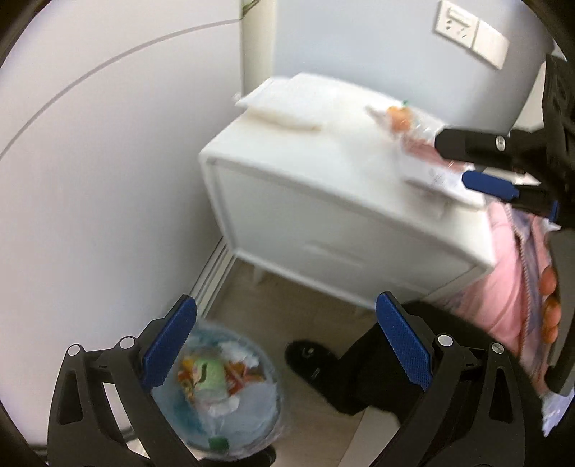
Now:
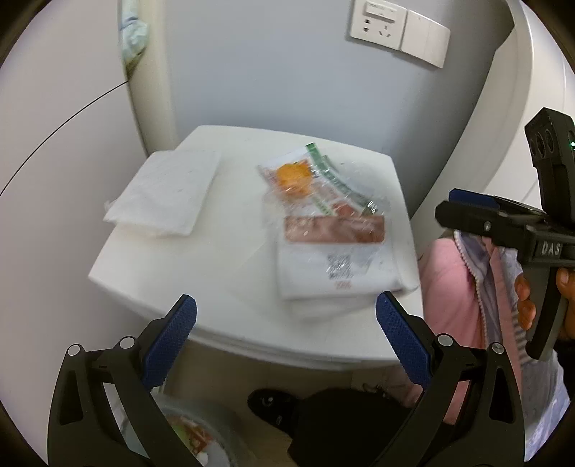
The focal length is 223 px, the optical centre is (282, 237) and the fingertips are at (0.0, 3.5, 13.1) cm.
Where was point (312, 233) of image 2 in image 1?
[420, 153]
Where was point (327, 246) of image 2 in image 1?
[430, 164]
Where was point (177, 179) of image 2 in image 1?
[304, 95]
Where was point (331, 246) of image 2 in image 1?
[432, 165]
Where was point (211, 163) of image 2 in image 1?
[331, 93]
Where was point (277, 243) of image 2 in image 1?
[396, 152]
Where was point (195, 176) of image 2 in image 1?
[320, 96]
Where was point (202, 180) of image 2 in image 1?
[327, 100]
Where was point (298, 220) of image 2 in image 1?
[411, 141]
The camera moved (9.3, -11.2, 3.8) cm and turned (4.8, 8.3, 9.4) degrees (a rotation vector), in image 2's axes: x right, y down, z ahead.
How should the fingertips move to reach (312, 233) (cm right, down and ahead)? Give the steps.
Match in image 1: (420, 153)
Lens distortion: too large to triangulate
Depth by eye ~ 23.4 cm
Right of the camera = (x - centre x) * depth / focal length = (312 - 282) * 23.4 / 223 = 3.1 cm
Down from the camera = (y - centre y) * depth / focal length = (233 - 237) * 23.4 / 223 = -0.4 cm
Offset = (right, down, depth) - fingertips = (3.1, -0.4, 23.4) - (0.0, 3.5, 13.1) = (3.1, -3.9, 10.3) cm
Between the fingers? no
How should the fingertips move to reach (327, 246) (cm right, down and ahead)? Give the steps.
Match in image 1: (430, 164)
Lens distortion: too large to triangulate
Depth by eye ~ 22.6 cm
Right of the camera = (x - centre x) * depth / focal length = (327 - 282) * 22.6 / 223 = 4.6 cm
Down from the camera = (y - centre y) * depth / focal length = (246 - 237) * 22.6 / 223 = 0.9 cm
Offset = (right, down, depth) - fingertips = (4.6, 0.9, 22.6) - (0.0, 3.5, 13.1) = (4.6, -2.6, 9.5) cm
Between the fingers? no
